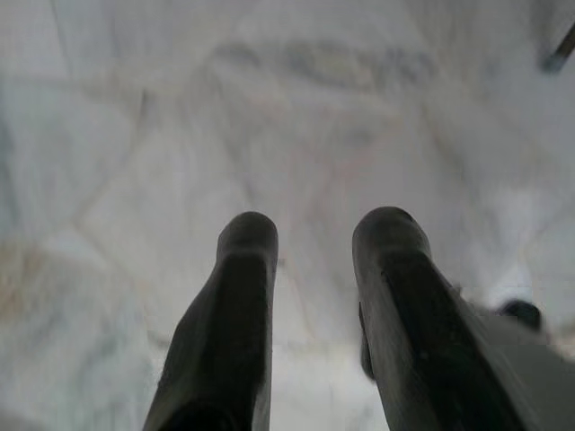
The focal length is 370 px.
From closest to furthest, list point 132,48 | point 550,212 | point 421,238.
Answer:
point 421,238, point 550,212, point 132,48

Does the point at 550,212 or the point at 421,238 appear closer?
the point at 421,238

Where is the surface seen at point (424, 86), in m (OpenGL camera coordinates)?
(0.216, 0.209, -0.594)

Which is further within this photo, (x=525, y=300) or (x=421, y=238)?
(x=525, y=300)

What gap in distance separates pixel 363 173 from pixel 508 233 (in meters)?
0.246

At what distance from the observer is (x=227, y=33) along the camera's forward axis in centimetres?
63.3

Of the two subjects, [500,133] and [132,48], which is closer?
[500,133]

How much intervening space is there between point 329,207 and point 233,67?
292 mm

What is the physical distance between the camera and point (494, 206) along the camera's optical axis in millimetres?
583

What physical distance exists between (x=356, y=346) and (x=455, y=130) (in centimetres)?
38.4

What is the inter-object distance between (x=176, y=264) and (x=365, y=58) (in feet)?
1.554

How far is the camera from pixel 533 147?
57.6 centimetres

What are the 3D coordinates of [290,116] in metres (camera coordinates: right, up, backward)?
(0.000, 0.167, -0.618)

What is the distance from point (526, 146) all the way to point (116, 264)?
714mm

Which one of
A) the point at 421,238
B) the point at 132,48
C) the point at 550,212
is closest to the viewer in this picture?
the point at 421,238

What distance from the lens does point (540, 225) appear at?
1.894ft

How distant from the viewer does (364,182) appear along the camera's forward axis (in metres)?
0.602

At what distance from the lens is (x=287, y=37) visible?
622 mm

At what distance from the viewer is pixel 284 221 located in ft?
2.025

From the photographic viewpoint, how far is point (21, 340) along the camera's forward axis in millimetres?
681

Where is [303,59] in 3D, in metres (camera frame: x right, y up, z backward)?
(0.021, 0.263, -0.618)

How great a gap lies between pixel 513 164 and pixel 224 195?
47.0cm

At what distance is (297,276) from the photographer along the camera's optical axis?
2.018ft
